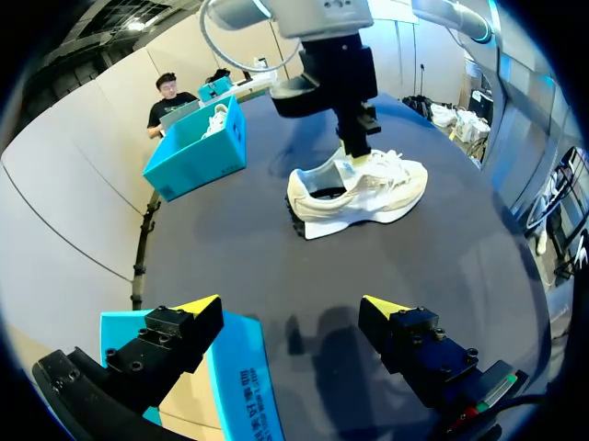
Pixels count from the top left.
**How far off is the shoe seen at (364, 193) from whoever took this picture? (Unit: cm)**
28.3 cm

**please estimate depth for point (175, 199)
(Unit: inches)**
21.6 in

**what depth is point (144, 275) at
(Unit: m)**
1.429 m

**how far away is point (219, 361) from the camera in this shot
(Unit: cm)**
15.4 cm

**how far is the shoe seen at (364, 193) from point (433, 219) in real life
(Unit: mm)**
176 mm

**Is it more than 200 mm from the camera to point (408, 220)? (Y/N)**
Y

